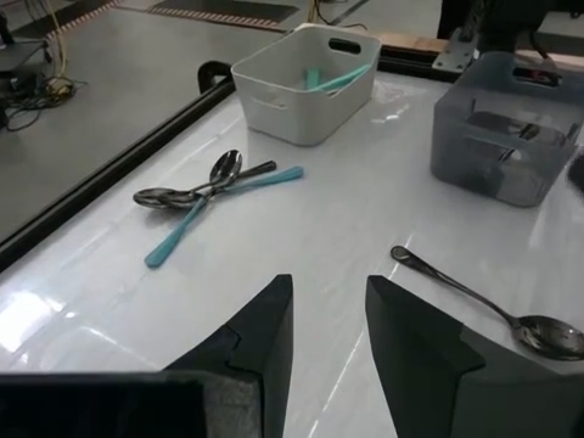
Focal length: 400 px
[request] Give the lateral move that would center the gripper on the silver-bowled spoon at (542, 333). Tell me briefly.
[reply] For the silver-bowled spoon at (542, 333): 17.5cm right.
[request] Do we move right or left to line up with the teal handle at (161, 253)? Tell me briefly.
[reply] From what I can see, left.
[request] How far must the end effector move forward until its tips are level with the silver-bowled spoon at (542, 333)? Tell me briefly.
[reply] The silver-bowled spoon at (542, 333) is 15.2cm ahead.
[request] After going 10cm forward, am I still short of the teal handle at (161, 253)?
[reply] yes
